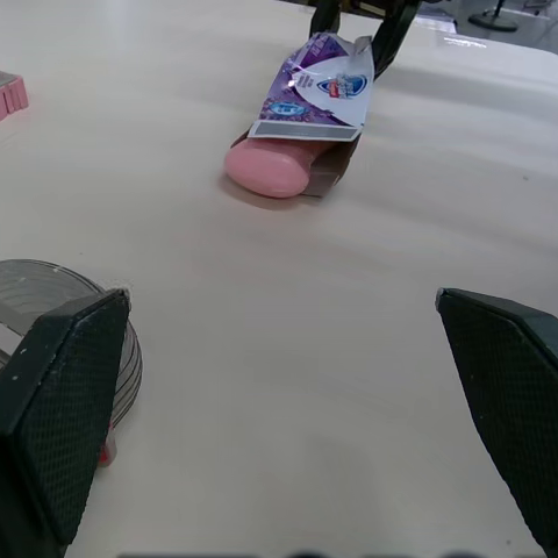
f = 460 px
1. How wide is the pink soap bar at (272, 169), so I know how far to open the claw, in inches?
1.2 inches.
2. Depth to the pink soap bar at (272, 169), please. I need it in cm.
24.1 centimetres.
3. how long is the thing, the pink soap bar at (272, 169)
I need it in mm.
47 millimetres.
